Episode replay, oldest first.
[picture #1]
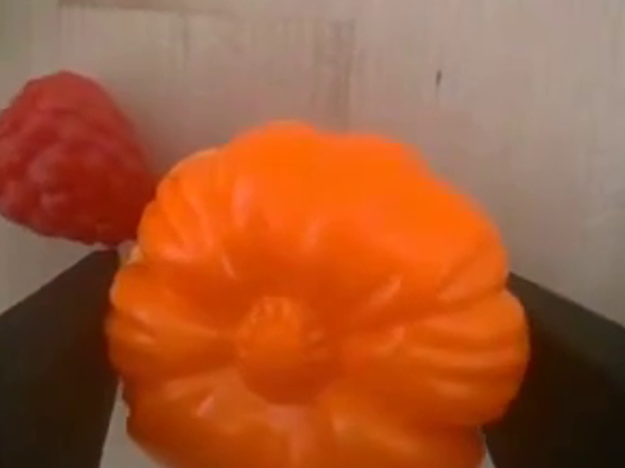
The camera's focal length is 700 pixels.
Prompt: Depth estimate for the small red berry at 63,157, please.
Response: It's about 3.6 inches away.

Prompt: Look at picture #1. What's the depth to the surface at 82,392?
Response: Estimated at 3.2 inches.

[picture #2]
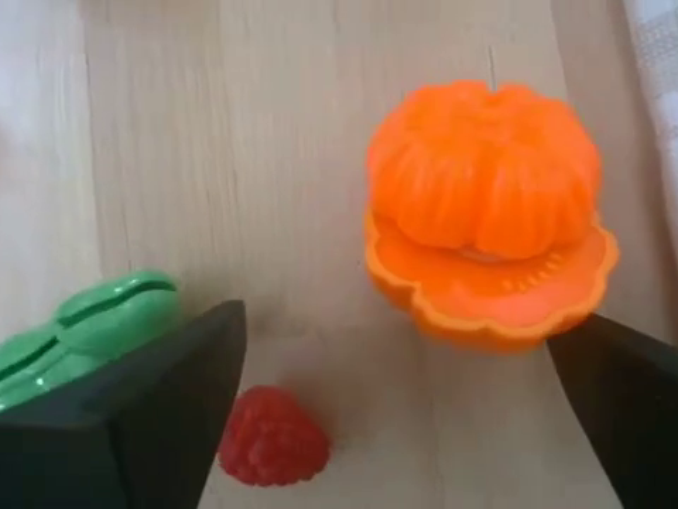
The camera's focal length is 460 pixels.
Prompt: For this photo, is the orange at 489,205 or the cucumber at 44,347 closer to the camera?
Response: The orange is nearer.

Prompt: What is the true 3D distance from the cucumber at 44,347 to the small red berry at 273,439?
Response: I'd say 2.4 inches.

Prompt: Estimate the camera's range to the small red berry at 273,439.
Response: Around 4.4 inches.

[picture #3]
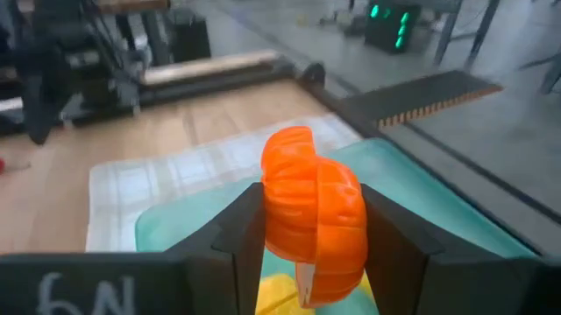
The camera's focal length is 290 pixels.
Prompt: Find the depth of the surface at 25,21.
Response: Approximately 11.9 inches.

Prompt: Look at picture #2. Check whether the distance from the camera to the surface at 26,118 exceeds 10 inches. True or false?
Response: False

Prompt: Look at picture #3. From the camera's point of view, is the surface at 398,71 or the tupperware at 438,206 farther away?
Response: I'd go with the surface at 398,71.

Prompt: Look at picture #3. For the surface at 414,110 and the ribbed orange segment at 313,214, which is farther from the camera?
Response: The surface at 414,110, I'd say.

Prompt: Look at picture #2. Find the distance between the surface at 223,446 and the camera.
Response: Around 4.5 inches.

